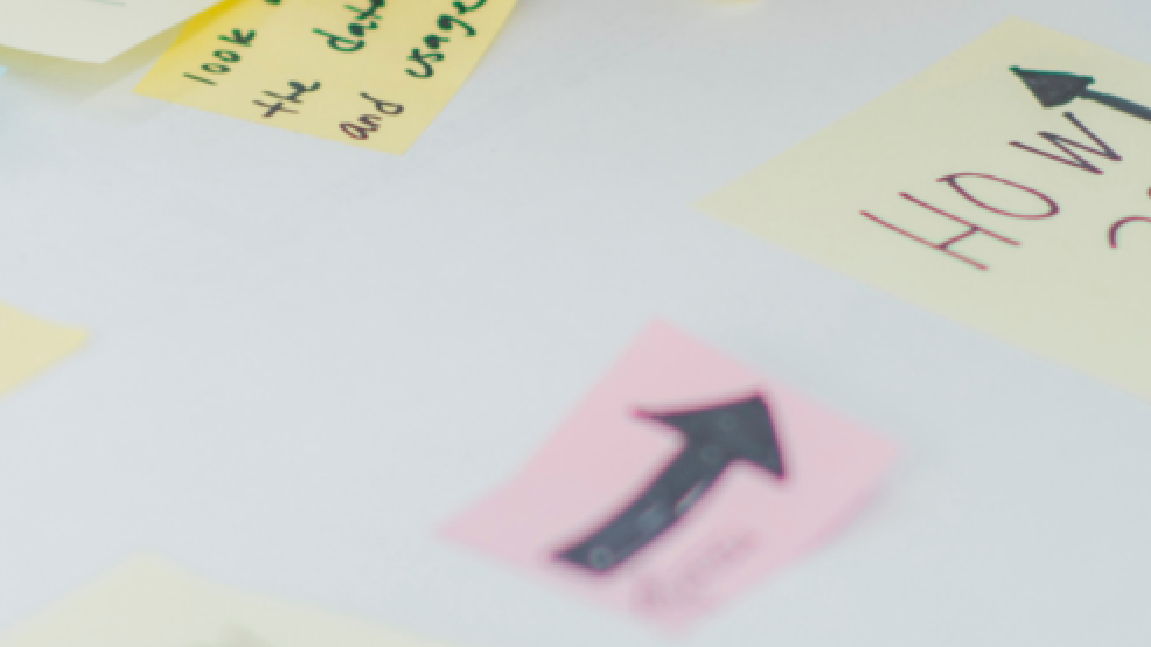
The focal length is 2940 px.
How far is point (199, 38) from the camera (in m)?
0.41
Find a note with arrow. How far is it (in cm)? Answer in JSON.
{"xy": [1093, 211], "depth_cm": 38.6}
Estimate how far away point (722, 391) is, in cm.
36.1
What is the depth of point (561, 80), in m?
0.41
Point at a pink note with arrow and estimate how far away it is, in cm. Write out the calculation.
Position in the image: (678, 484)
Edge pixels: (444, 536), (888, 442)
Span in pixels = √((888 − 444)² + (536 − 442)²) = 454 px
True span ≈ 5.4 cm
Depth = focal length × true span ÷ span in pixels = 2940 × 5.4 ÷ 454 = 35.0 cm
